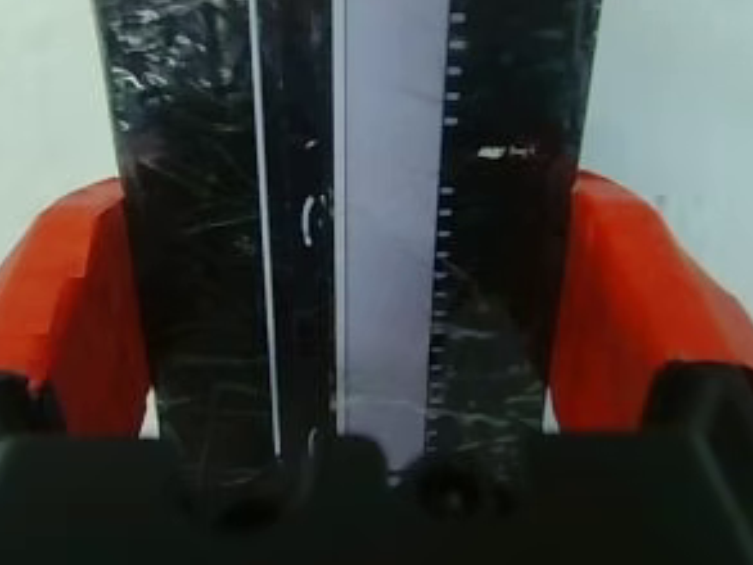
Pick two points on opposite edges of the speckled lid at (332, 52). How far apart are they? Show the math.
Physical span ≈ 6.1 cm
Edges: (104, 49), (590, 57)
Span in the image = sqrt((590 - 104)^2 + (57 - 49)^2) = 486 px
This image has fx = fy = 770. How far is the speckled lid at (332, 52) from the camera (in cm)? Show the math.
Depth = focal length * physical span / span in the image = 770 * 6.1 / 486 = 9.7 cm
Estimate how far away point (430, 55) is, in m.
0.096
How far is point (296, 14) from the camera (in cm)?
9.4
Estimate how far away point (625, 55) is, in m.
0.181
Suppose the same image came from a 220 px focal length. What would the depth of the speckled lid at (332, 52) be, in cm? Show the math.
Depth = focal length * physical span / span in the image = 220 * 6.1 / 486 = 2.8 cm
